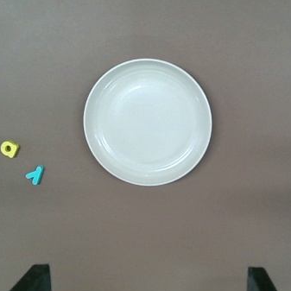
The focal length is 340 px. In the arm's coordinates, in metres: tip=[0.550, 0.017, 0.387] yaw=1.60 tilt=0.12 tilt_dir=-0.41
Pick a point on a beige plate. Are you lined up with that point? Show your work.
Beige plate: at (149, 122)
Going straight down, the gripper lands at: (176, 136)
Error right in the image ≈ -0.044 m
Error up in the image ≈ 0.024 m
Image right, in the arm's axes = (cos(yaw), sin(yaw)) = (cos(1.60), sin(1.60)) = (-0.029, 1.000)
Image up, in the arm's axes = (-sin(yaw), cos(yaw)) = (-1.000, -0.029)
Move = error right × image right + error up × image up = -0.044 × (-0.029, 1.000) + 0.024 × (-1.000, -0.029) = (-0.023, -0.045) m
Target = tip + move = (0.550, 0.017) + (-0.023, -0.045) = (0.527, -0.028) m
Distance to move = √((-0.023)² + (-0.045)²) = 0.051 m
Lined up (within 0.02 m)? 0.051 ≥ 0.02, so no
